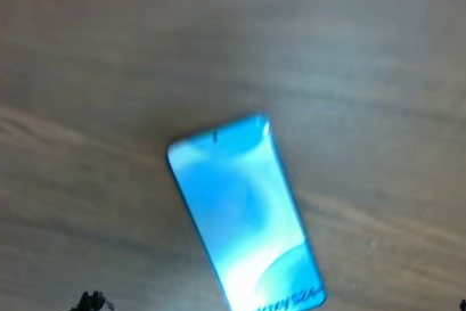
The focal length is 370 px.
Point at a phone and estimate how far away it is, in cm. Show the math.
Position in the image: (226, 164)
Endpoints: (201, 240), (296, 208)
Size in pixels = sqrt((296 - 201)**2 + (240 - 208)**2) = 100 px
Real size ~ 7.2 cm
Depth = focal length * real size / size in pixels = 370 * 7.2 / 100 = 26.6 cm
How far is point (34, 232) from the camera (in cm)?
26.2
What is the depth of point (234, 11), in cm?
24.2
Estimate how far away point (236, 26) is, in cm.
24.4
